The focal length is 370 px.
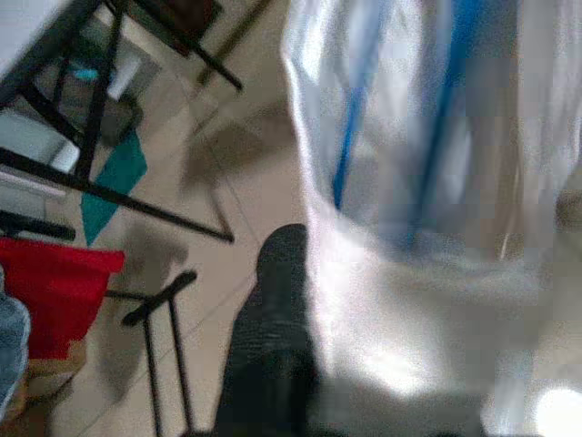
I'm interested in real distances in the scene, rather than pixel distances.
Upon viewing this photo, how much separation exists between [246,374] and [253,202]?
102.5 cm

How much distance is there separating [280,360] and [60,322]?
107.8cm

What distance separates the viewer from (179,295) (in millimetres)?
1162

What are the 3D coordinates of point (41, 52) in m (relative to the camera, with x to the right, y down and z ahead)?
(-0.267, -0.174, 0.381)

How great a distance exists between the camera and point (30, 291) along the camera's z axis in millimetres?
855

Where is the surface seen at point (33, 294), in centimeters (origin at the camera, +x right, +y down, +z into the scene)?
(-62.3, 18.0, 86.2)

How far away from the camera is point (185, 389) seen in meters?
1.034

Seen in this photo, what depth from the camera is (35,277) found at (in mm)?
852

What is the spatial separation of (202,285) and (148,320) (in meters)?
0.267

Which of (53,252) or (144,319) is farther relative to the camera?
(144,319)

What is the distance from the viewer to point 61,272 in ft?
2.898

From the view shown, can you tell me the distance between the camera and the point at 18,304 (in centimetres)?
79.4

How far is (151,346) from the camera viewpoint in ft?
3.859

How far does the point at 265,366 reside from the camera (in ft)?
0.205

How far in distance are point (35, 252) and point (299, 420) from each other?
38.45 inches

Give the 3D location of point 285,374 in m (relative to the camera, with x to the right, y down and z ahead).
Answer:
(-0.002, 0.026, 0.062)

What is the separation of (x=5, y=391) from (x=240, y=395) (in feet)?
3.285

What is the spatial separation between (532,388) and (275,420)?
29.07 inches

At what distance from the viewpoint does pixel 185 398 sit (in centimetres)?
102.1
